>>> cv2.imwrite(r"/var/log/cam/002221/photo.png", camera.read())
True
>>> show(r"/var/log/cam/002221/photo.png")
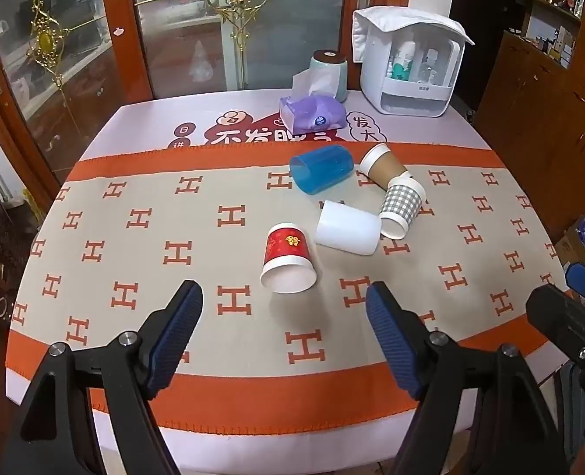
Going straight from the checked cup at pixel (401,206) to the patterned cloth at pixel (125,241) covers 47.0cm.
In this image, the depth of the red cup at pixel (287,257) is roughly 33.6cm.
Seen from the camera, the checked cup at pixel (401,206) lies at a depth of 40.0cm.
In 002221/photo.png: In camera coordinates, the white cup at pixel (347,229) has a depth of 38.4cm.
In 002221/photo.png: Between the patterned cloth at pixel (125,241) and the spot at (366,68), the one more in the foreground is the patterned cloth at pixel (125,241).
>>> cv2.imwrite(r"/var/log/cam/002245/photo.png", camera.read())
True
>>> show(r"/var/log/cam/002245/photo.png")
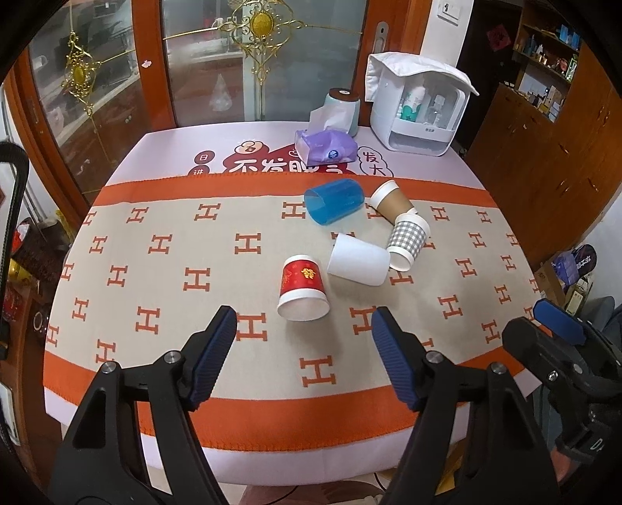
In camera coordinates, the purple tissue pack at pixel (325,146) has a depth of 54.5cm.
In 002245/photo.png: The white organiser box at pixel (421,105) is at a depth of 55.5cm.
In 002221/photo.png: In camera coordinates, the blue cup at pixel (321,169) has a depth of 45.5cm.
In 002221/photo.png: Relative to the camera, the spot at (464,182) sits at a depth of 53.1cm.
